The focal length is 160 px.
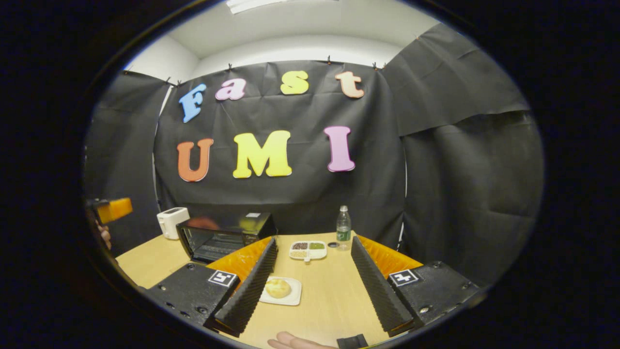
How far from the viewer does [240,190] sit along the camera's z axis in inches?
33.59

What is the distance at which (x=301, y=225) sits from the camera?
0.87 meters

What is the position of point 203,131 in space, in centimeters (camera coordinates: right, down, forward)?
(-73.0, -36.0, 82.4)

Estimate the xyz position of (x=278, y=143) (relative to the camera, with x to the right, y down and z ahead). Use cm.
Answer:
(-19.4, -23.6, 90.0)

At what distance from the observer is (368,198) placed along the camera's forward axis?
0.90 meters

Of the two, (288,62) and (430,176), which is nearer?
(430,176)

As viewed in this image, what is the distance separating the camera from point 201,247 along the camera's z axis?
0.47 m

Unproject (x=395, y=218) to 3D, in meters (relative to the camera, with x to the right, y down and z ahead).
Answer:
(0.559, 0.302, 0.882)

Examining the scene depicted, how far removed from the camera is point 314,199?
0.88 metres

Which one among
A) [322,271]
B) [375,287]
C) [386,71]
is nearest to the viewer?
[375,287]

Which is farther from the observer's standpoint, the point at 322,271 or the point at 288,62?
the point at 288,62

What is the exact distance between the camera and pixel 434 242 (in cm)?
54.5

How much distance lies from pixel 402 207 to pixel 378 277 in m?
0.99

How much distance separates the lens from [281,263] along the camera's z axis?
51.9cm

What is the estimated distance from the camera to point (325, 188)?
0.89m

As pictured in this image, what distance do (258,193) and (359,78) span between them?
47.20 inches

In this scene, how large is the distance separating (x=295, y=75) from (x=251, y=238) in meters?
1.19

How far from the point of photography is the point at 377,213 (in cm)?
88.4

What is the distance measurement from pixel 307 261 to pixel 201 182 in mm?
831

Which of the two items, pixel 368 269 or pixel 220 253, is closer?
pixel 368 269

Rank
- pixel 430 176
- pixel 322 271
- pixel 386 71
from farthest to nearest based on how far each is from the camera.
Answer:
pixel 386 71 → pixel 430 176 → pixel 322 271

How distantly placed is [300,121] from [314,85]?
1.202ft

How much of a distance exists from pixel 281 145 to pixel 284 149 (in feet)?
0.12
